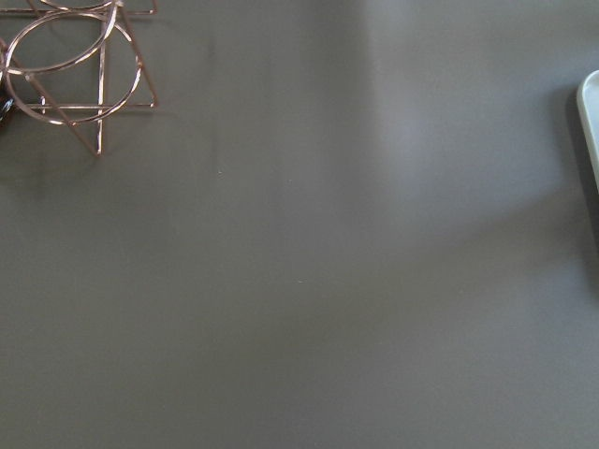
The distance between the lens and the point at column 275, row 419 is 31 centimeters.
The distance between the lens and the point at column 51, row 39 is 36 centimeters.
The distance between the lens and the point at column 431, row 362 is 34 centimeters.
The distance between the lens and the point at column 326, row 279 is 34 centimeters.
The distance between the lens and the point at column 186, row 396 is 31 centimeters.
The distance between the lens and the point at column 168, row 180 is 34 centimeters.
